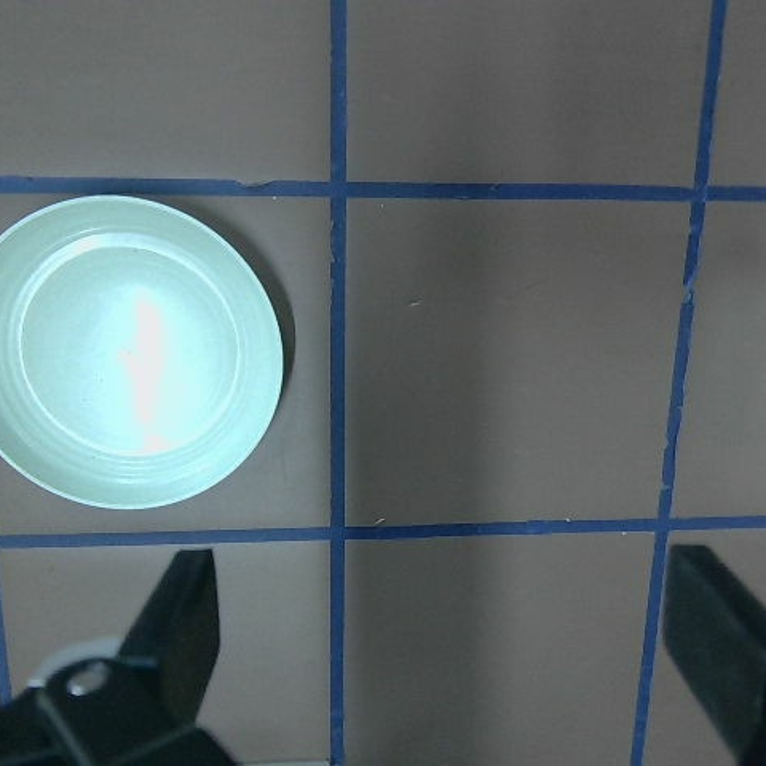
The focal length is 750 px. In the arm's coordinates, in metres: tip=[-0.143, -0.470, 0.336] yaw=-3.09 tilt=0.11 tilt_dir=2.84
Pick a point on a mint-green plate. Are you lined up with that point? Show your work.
Mint-green plate: pixel (120, 348)
Where the gripper would land: (362, 315)
Offset right in the image ≈ -0.155 m
Offset up in the image ≈ -0.015 m
Image right, in the arm's axes = (cos(yaw), sin(yaw)) = (cos(-3.09), sin(-3.09)) = (-0.999, -0.052)
Image up, in the arm's axes = (-sin(yaw), cos(yaw)) = (0.052, -0.999)
Move = offset right × image right + offset up × image up = -0.155 × (-0.999, -0.052) + (-0.015) × (0.052, -0.999) = (0.154, 0.023) m
Target = tip + move = (-0.143, -0.470) + (0.154, 0.023) = (0.011, -0.447) m
Length of the move = √(0.154² + 0.023²) = 0.156 m
Lined up (within 0.02 m)? 0.156 ≥ 0.02, so no
